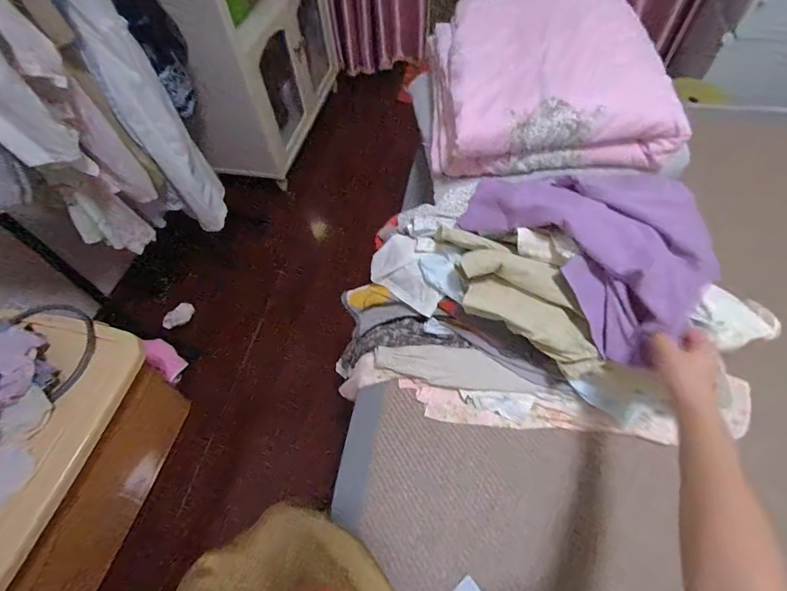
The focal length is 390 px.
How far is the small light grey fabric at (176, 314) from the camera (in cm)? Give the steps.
Opposite edges: (162, 327), (193, 305)
Real span ≈ 13.4 cm
Apparent span = √((193 − 162)² + (327 − 305)²) = 38 px
Distance from the camera = focal length × real span / apparent span = 390 × 13.4 / 38 = 137.5 cm
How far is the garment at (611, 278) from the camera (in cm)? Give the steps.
Opposite edges: (457, 224), (705, 224)
Real span ≈ 38.1 cm
Apparent span = 705 − 457 = 248 px
Distance from the camera = focal length × real span / apparent span = 390 × 38.1 / 248 = 59.9 cm
